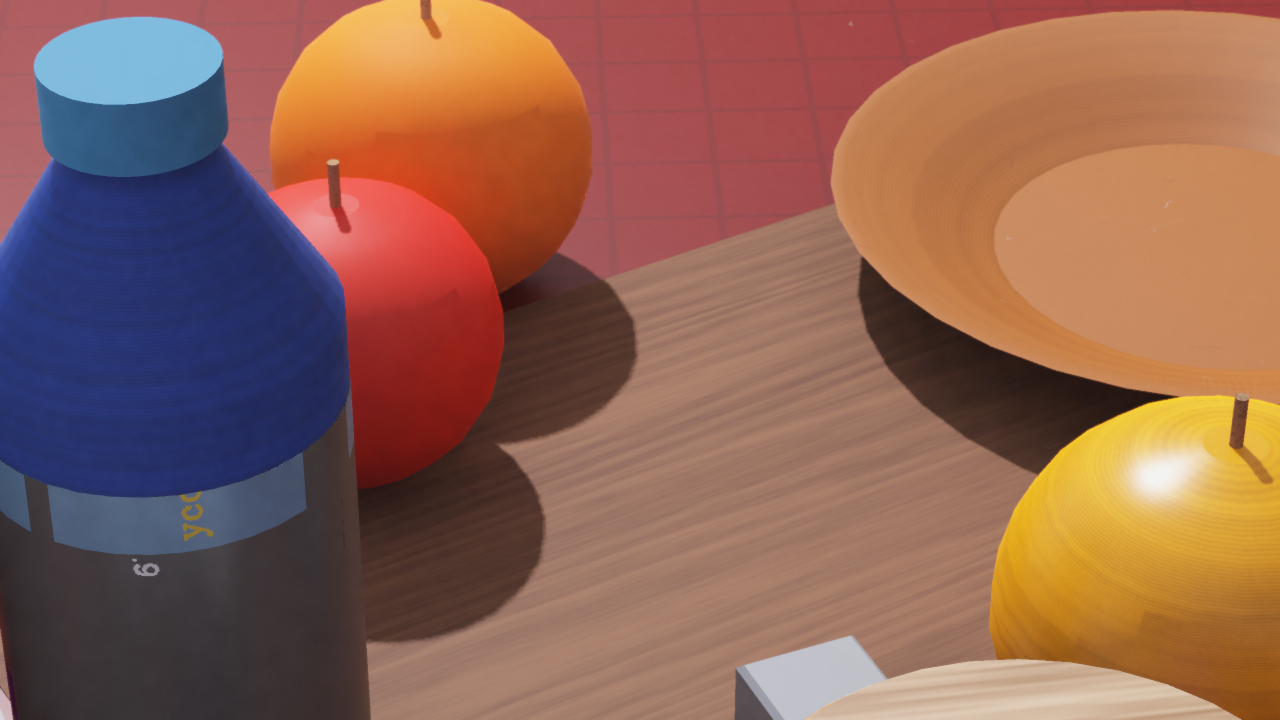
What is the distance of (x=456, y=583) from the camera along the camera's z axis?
648mm

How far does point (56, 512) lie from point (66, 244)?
4.5cm

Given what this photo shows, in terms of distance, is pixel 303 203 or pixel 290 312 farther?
pixel 303 203

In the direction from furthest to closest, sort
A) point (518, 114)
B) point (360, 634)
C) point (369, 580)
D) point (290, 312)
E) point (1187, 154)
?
point (1187, 154), point (518, 114), point (369, 580), point (360, 634), point (290, 312)

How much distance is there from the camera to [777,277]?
748 mm

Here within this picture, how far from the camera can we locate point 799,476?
680 millimetres

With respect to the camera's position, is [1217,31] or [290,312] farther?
[1217,31]

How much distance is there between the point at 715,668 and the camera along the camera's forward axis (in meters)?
0.62

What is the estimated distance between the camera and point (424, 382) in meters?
0.64

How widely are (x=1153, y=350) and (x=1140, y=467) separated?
0.16m

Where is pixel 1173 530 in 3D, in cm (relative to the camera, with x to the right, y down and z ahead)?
(9.2, 2.9, 54.5)

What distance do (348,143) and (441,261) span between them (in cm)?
5.9

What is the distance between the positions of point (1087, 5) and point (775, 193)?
0.445ft

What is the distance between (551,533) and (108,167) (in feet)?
0.61

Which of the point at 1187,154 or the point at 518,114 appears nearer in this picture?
the point at 518,114

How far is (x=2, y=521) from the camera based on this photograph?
53.2 centimetres

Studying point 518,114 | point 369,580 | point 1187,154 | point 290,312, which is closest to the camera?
point 290,312

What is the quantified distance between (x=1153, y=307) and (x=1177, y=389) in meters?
0.06

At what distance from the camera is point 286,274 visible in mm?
520

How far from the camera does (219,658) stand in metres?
0.53

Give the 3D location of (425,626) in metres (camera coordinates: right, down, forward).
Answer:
(-0.043, 0.054, 0.636)

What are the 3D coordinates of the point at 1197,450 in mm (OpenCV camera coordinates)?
(98, 16, 557)

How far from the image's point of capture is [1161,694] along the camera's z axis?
39.7cm
